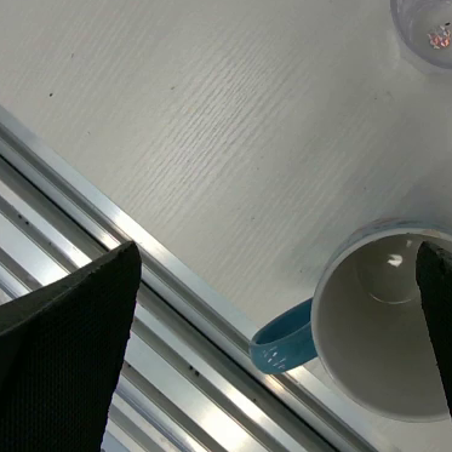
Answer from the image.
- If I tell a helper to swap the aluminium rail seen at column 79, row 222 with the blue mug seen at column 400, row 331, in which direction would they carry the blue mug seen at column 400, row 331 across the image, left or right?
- Left
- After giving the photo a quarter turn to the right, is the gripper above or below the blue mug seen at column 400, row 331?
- Above
